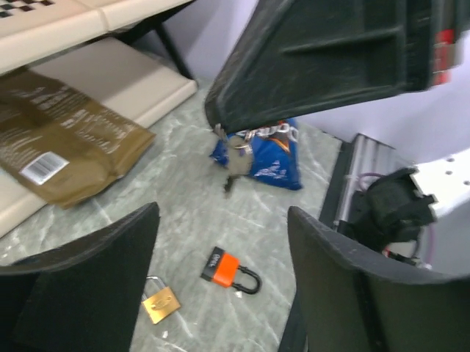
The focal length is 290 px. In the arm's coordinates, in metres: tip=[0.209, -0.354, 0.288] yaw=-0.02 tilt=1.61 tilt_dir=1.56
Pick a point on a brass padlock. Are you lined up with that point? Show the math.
Brass padlock: at (161, 303)
Where the gripper would land if it went straight down: (222, 211)
Error right in the image: about -0.033 m
Error up in the image: about 0.033 m, after correcting for the viewing angle (in raw pixels, the point is below the landing spot)
Image right, in the arm's axes = (cos(yaw), sin(yaw)) = (cos(-0.02), sin(-0.02)) = (1.000, -0.020)
Image up, in the arm's axes = (-sin(yaw), cos(yaw)) = (0.020, 1.000)
Move = error right * image right + error up * image up = -0.033 * (1.000, -0.020) + 0.033 * (0.020, 1.000) = (-0.032, 0.034) m
New position = tip + move = (0.209, -0.354) + (-0.032, 0.034) = (0.177, -0.320) m
Length of the move = sqrt((-0.032)^2 + 0.034^2) = 0.047 m
Lined up (within 0.02 m)? 0.047 >= 0.02, so no
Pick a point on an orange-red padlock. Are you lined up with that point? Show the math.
Orange-red padlock: at (230, 270)
Where the gripper would land if it went straight down: (222, 211)
Error right in the image: about 0.052 m
Error up in the image: about 0.080 m, after correcting for the viewing angle (in raw pixels, the point is below the landing spot)
Image right, in the arm's axes = (cos(yaw), sin(yaw)) = (cos(-0.02), sin(-0.02)) = (1.000, -0.020)
Image up, in the arm's axes = (-sin(yaw), cos(yaw)) = (0.020, 1.000)
Move = error right * image right + error up * image up = 0.052 * (1.000, -0.020) + 0.080 * (0.020, 1.000) = (0.054, 0.079) m
New position = tip + move = (0.209, -0.354) + (0.054, 0.079) = (0.263, -0.275) m
Length of the move = sqrt(0.054^2 + 0.079^2) = 0.096 m
Lined up (within 0.02 m)? 0.096 >= 0.02, so no
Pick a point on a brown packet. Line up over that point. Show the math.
Brown packet: at (66, 143)
Where the gripper would land if it went straight down: (222, 211)
Error right in the image: about -0.208 m
Error up in the image: about 0.230 m
Image right, in the arm's axes = (cos(yaw), sin(yaw)) = (cos(-0.02), sin(-0.02)) = (1.000, -0.020)
Image up, in the arm's axes = (-sin(yaw), cos(yaw)) = (0.020, 1.000)
Move = error right * image right + error up * image up = -0.208 * (1.000, -0.020) + 0.230 * (0.020, 1.000) = (-0.203, 0.234) m
New position = tip + move = (0.209, -0.354) + (-0.203, 0.234) = (0.006, -0.120) m
Length of the move = sqrt((-0.203)^2 + 0.234^2) = 0.310 m
Lined up to begin with (within 0.02 m)? 0.310 >= 0.02, so no
